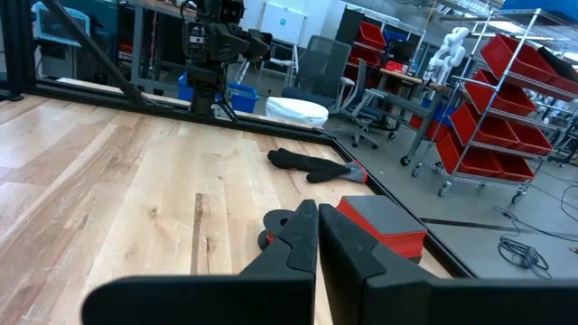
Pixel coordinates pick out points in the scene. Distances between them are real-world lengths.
the spot at (457,231) to the spot at (532,227) straight line - 1.1 m
the spot at (128,16) depth value - 2.2 m
Distance (the spot at (487,112), the spot at (312,209)) - 3.1 m
3D distance between the spot at (406,139) and the spot at (302,230) - 5.0 m
the spot at (457,231) camera range - 2.3 m
lens-to-spot at (532,227) distance - 2.8 m
the spot at (487,112) z-depth - 2.6 m
